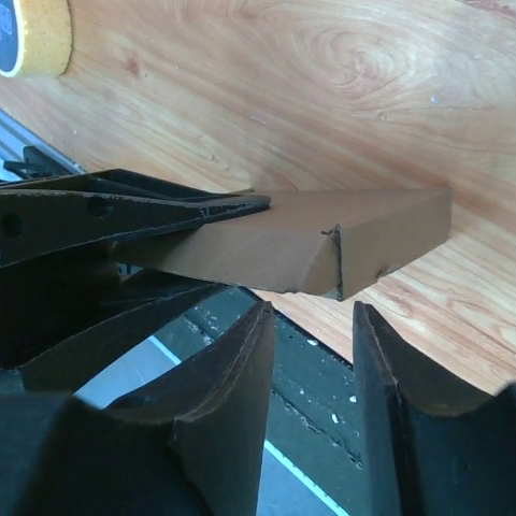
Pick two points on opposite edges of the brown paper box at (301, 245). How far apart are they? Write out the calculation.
True size ~ 14.7 cm
Opposite edges: (118, 248), (441, 243)
Size in the image = sqrt((441 - 118)**2 + (248 - 243)**2) = 323 px
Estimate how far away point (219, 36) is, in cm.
26.9
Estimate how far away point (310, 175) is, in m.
0.257
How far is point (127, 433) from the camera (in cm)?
4.4
